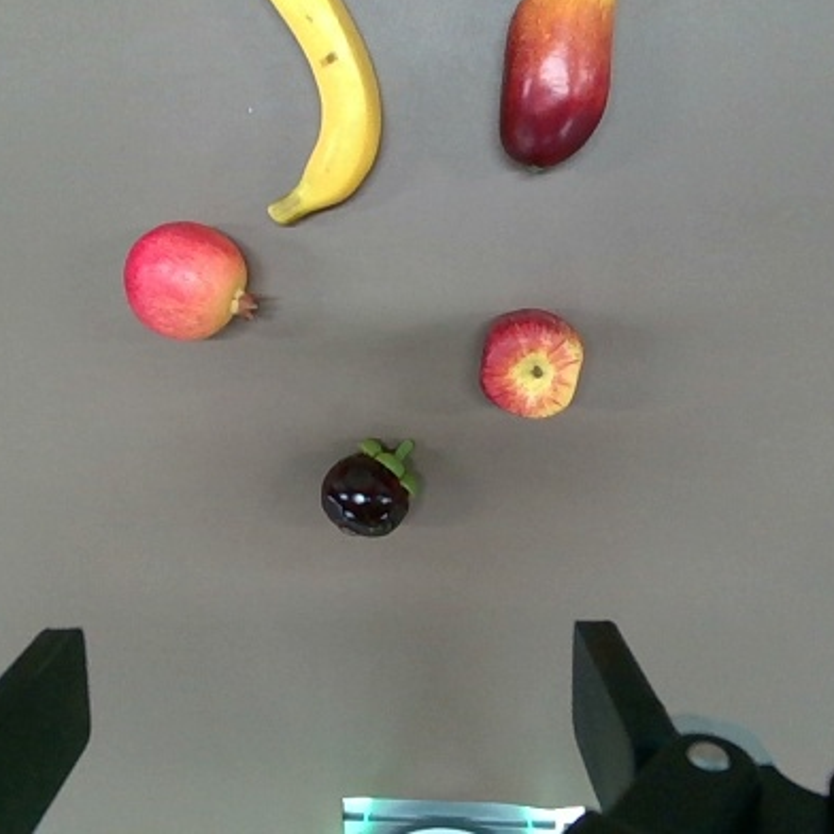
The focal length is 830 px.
Is a rightward move of the pinkish-red round fruit at (184, 269) required to bring it in line with the stationary gripper?
yes

Which direction, right or left, would a robot push the apple at (535, 349) to get it to the pinkish-red round fruit at (184, 269)?
left

For the red-yellow oval fruit at (558, 52), the stationary target, which direction must the pinkish-red round fruit at (184, 269) be moved horizontally in the image?
right

